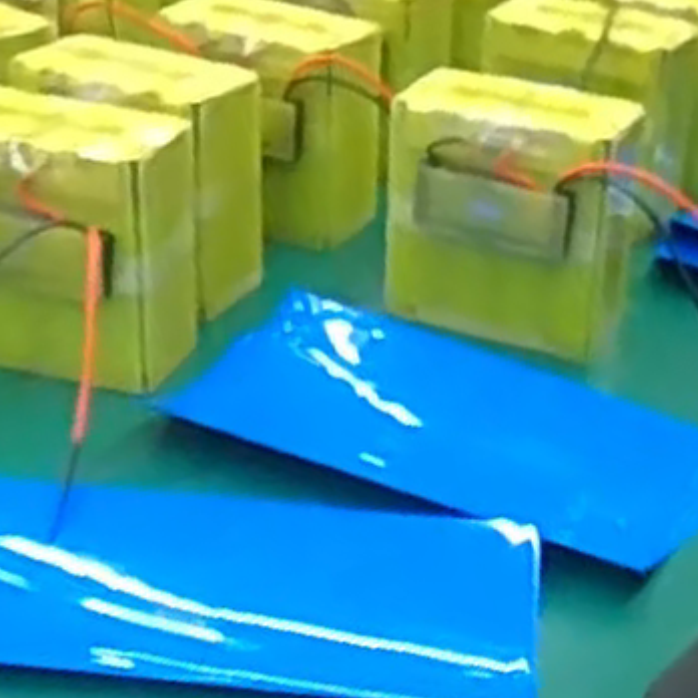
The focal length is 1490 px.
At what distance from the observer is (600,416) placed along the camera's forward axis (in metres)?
0.80

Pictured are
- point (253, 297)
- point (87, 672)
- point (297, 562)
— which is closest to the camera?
point (87, 672)

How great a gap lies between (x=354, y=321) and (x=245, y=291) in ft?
0.36

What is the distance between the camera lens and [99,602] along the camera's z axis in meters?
0.70

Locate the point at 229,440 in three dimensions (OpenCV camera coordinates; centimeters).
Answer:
(-6.5, 5.0, 81.9)

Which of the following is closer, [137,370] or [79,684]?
[79,684]

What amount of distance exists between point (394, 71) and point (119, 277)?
36.6 cm

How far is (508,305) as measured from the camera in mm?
915

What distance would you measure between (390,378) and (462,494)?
0.10 metres

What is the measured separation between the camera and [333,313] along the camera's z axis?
0.91m

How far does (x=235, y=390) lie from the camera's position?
839mm

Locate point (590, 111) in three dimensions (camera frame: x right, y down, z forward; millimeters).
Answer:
(144, -142, 892)

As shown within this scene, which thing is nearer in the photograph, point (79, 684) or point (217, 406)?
point (79, 684)

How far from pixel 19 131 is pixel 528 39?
1.271 ft

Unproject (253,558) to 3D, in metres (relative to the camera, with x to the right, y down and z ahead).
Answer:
(-0.049, 0.107, 0.763)

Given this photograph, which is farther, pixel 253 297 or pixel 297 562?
pixel 253 297

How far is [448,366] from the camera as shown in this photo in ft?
2.81

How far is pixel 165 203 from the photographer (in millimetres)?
855

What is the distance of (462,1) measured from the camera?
3.921 ft

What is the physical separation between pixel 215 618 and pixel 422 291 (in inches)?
11.49

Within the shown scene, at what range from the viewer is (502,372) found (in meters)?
0.85

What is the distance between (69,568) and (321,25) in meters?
0.45

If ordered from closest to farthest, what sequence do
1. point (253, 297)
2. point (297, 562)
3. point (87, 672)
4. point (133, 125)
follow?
point (87, 672) → point (297, 562) → point (133, 125) → point (253, 297)
